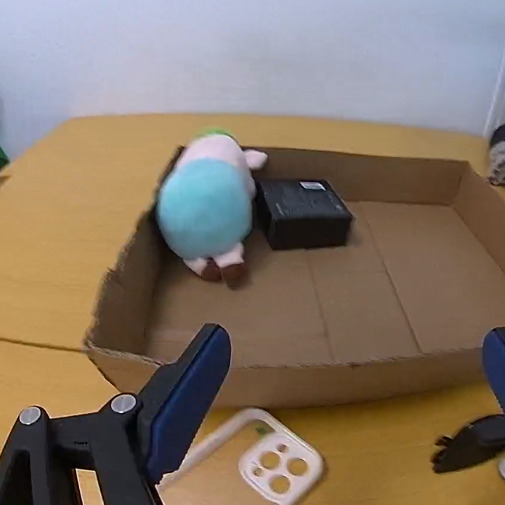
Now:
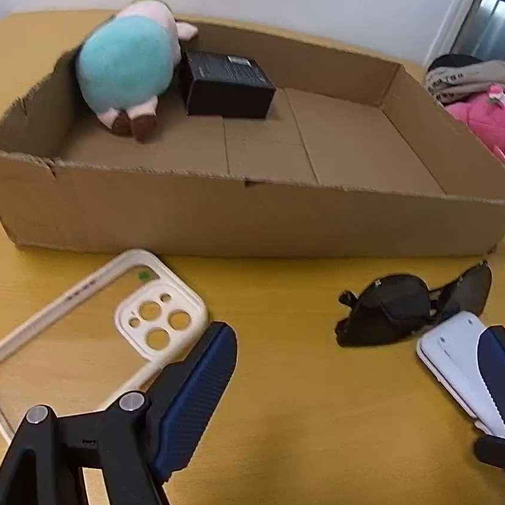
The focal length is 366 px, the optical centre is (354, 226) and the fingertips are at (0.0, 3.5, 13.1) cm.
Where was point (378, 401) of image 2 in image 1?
out of view
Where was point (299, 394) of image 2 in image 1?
out of view
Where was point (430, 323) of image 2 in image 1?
out of view
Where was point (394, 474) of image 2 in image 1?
out of view
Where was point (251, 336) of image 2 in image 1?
[362, 472]
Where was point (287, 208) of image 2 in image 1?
[390, 375]
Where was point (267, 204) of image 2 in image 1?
[371, 374]
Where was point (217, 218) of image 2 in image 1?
[327, 387]
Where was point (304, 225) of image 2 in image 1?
[404, 381]
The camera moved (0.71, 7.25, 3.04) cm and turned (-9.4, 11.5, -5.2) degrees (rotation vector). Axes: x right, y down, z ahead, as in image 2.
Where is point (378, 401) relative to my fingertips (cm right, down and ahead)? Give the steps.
Match in image 1: out of view, so can't triangulate
Depth by eye ≈ 20.7 cm
Right of the camera ≈ 1.5 cm
Down from the camera ≈ 10.8 cm
Offset = (right, down, depth) − fingertips = (1.5, 10.8, 20.7) − (0.0, 3.5, 13.1) = (1.5, 7.3, 7.6) cm
Between the fingers? no
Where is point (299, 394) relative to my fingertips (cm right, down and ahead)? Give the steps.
Match in image 1: out of view, so can't triangulate
Depth by eye ≈ 19.4 cm
Right of the camera ≈ -3.2 cm
Down from the camera ≈ 9.7 cm
Offset = (right, down, depth) − fingertips = (-3.2, 9.7, 19.4) − (0.0, 3.5, 13.1) = (-3.2, 6.2, 6.3) cm
Between the fingers? no
